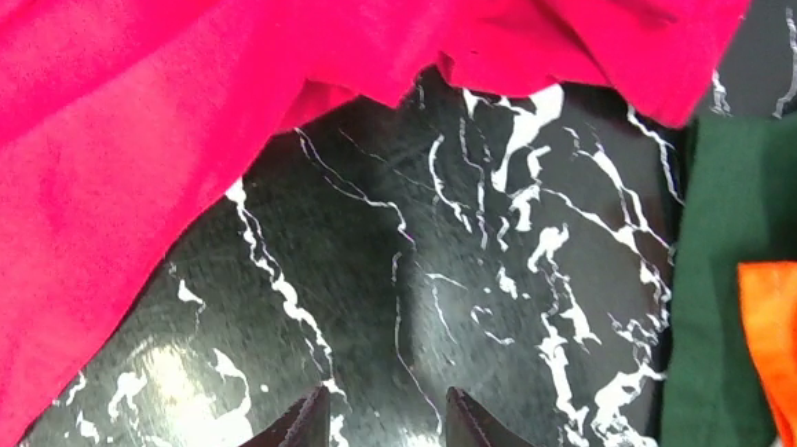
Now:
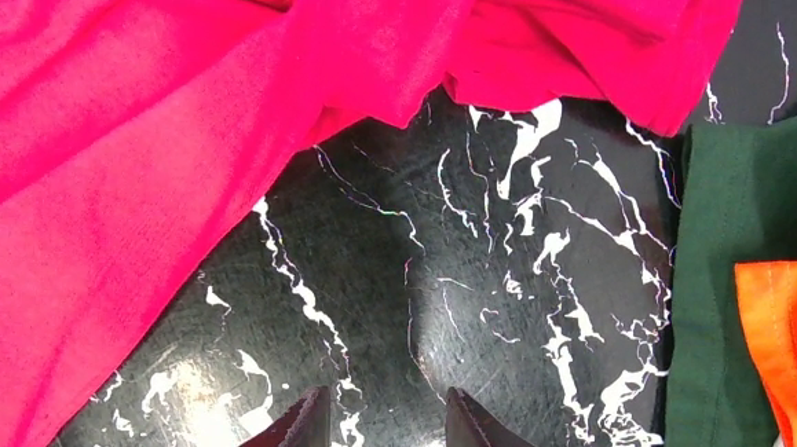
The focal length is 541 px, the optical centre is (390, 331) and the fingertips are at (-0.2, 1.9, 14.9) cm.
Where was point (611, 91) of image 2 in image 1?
[617, 77]
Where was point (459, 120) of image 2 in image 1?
[453, 105]
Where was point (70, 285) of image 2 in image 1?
[27, 275]
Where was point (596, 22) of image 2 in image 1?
[604, 1]
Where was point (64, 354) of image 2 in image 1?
[25, 349]
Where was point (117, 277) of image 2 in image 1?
[79, 267]
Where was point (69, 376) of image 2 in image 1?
[34, 372]
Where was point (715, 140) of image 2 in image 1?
[722, 133]
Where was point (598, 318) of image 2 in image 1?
[594, 318]
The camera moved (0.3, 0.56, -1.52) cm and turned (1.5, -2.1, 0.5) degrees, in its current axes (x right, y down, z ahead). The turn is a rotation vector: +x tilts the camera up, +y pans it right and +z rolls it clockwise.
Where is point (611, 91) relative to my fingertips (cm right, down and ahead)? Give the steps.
In image 1: (617, 77)
Lens distortion: small
With the camera's turn undone = (617, 77) rotated by (-1.5, 2.1, -0.5) degrees = (636, 88)
Parallax in x = 636 - 611 = 25 px
Pixels from centre = 636 - 390 = 246 px
Depth = (focal length * move right - pixels from centre * move ahead) / parallax = (541 * 0.3 - 246 * (-1.52)) / 25 = (162.3 - (-373.92)) / 25 = 536.22 / 25 = 21.4 cm
Right of the camera = (x - centre x) * depth / focal length = (611 - 390) * 21.4 / 541 = 8.7 cm
Down from the camera = (y - centre y) * depth / focal length = (91 - 331) * 21.4 / 541 = -9.5 cm
From the fingertips = (right, down, depth) - fingertips = (8.7, -9.5, 21.4) - (-0.2, 1.9, 14.9) = (8.9, -11.4, 6.5) cm
Would the fingertips close on that exact spot? no
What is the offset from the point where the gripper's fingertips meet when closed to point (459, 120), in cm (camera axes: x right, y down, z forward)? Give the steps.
In image 1: (453, 105)
Lens distortion: small
With the camera's turn undone = (453, 105) rotated by (-1.5, 2.1, -0.5) degrees = (471, 120)
Parallax in x = 471 - 459 = 12 px
Pixels from centre = 471 - 390 = 81 px
Depth = (focal length * move right - pixels from centre * move ahead) / parallax = (541 * 0.3 - 81 * (-1.52)) / 12 = (162.3 - (-123.12)) / 12 = 285.42 / 12 = 23.8 cm
Right of the camera = (x - centre x) * depth / focal length = (459 - 390) * 23.8 / 541 = 3.0 cm
Down from the camera = (y - centre y) * depth / focal length = (120 - 331) * 23.8 / 541 = -9.3 cm
From the fingertips = (right, down, depth) - fingertips = (3.0, -9.3, 23.8) - (-0.2, 1.9, 14.9) = (3.2, -11.2, 8.9) cm
Would the fingertips close on that exact spot? no
